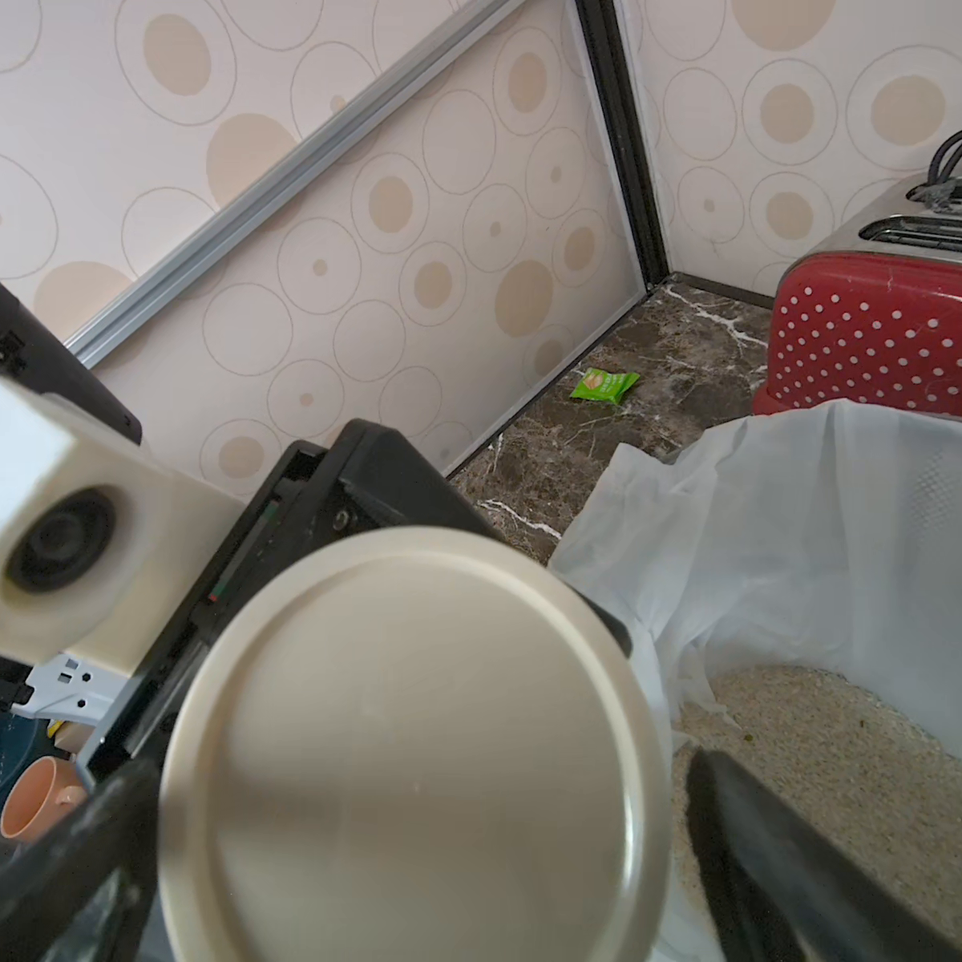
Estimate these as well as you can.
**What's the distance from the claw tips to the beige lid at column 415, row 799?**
0.006 m

